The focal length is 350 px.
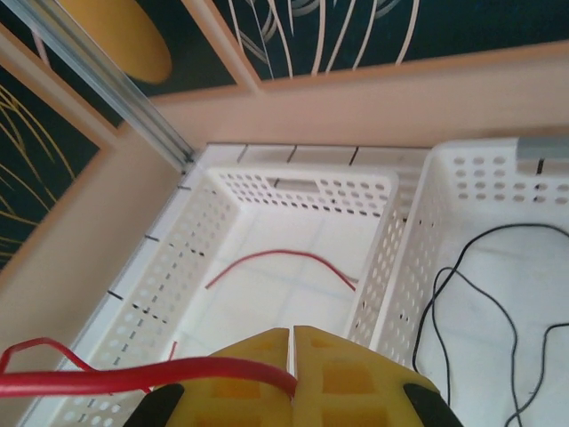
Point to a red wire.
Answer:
(134, 378)

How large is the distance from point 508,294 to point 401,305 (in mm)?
97

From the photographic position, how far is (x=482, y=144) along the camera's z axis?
0.912 feet

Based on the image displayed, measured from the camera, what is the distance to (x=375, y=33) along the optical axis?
1.053 feet

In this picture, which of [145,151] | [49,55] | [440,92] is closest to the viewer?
[440,92]

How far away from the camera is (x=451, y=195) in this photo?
325mm

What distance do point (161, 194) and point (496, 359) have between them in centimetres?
59.0

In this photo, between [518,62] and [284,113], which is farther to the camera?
[284,113]

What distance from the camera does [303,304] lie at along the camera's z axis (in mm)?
365

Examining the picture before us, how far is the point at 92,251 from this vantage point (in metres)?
0.58

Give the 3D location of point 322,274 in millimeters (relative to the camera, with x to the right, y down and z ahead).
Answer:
(41, 61, 375)

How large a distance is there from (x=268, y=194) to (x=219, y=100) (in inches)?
7.16

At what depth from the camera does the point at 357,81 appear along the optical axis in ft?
1.23

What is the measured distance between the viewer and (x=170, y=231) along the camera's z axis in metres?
0.41

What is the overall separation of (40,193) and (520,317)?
2.011 ft

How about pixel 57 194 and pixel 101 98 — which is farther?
pixel 101 98

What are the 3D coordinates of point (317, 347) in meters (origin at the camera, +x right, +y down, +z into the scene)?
(0.008, 0.029, 0.079)

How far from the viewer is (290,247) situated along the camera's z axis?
41.6 centimetres
